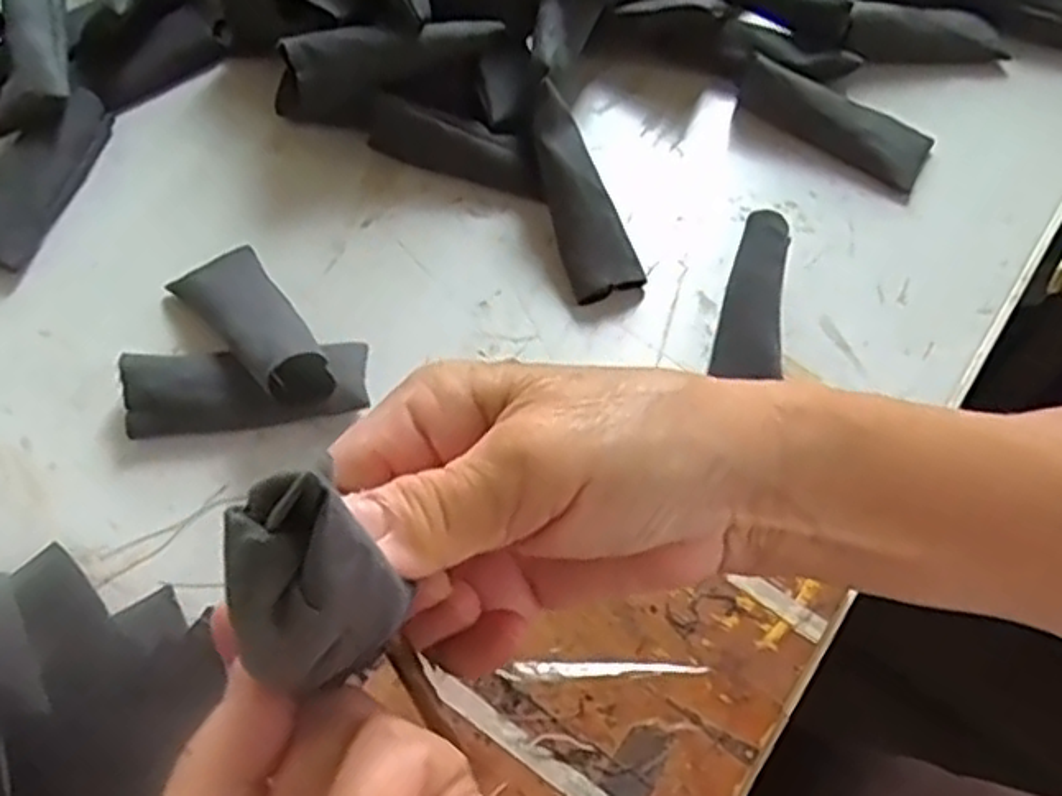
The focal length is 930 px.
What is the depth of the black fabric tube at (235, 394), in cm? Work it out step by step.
Edges: (122, 396), (364, 385)
Physical size: about 10.6 cm
Size in the image = sqrt((364 - 122)^2 + (396 - 385)^2) = 242 px
Distance from the camera = focal length * physical size / size in the image = 930 * 10.6 / 242 = 40.7 cm
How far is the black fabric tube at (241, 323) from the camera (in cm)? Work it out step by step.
Edges: (209, 261), (309, 402)
Physical size: about 7.7 cm
Size in the image = sqrt((309 - 209)^2 + (402 - 261)^2) = 173 px
Distance from the camera = focal length * physical size / size in the image = 930 * 7.7 / 173 = 41.4 cm
